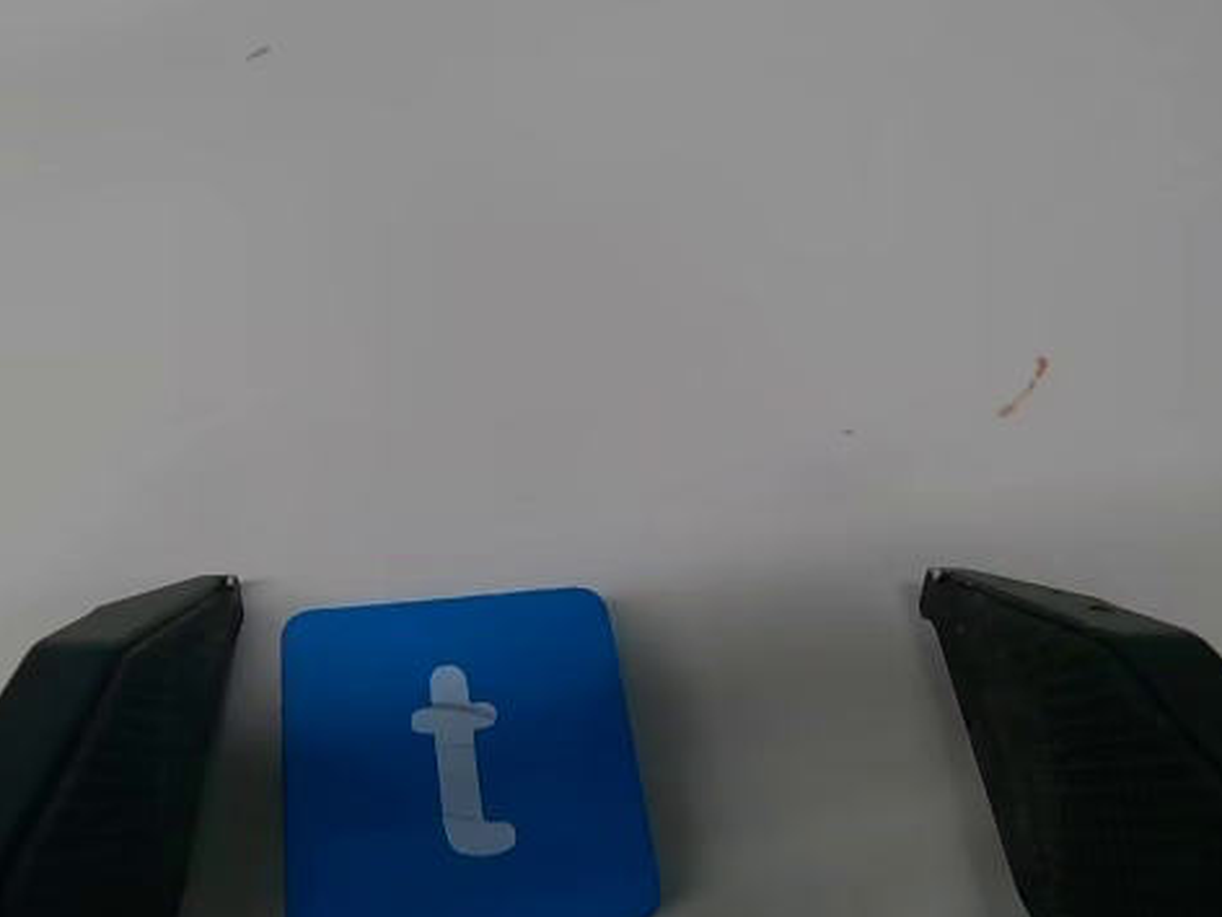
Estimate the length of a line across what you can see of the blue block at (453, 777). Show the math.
Real span ≈ 3.0 cm
Opposite edges: (287, 792), (635, 762)
Span in pixels = √((635 − 287)² + (792 − 762)²) = 349 px
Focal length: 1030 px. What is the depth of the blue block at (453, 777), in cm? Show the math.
Distance = focal length × real span ÷ span in pixels = 1030 × 3.0 ÷ 349 = 8.9 cm
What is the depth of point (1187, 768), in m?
0.065
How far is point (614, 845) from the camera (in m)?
0.087
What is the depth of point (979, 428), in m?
0.122
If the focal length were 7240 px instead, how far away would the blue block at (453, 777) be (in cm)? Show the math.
Distance = focal length × real span ÷ span in pixels = 7240 × 3.0 ÷ 349 = 62.2 cm
